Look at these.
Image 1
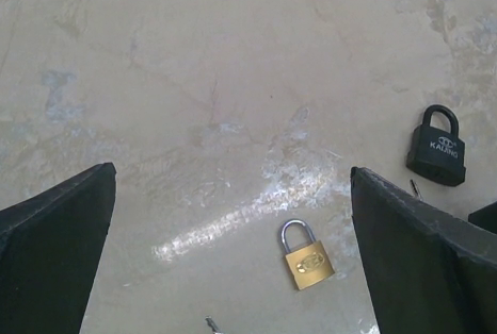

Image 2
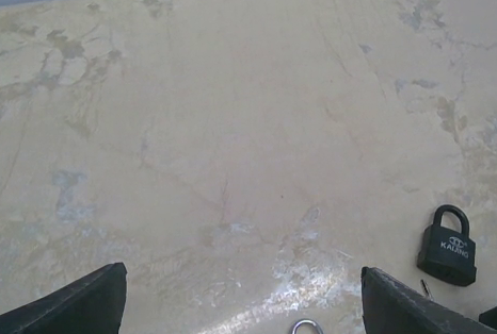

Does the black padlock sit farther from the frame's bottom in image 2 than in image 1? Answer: No.
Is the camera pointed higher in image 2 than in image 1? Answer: Yes.
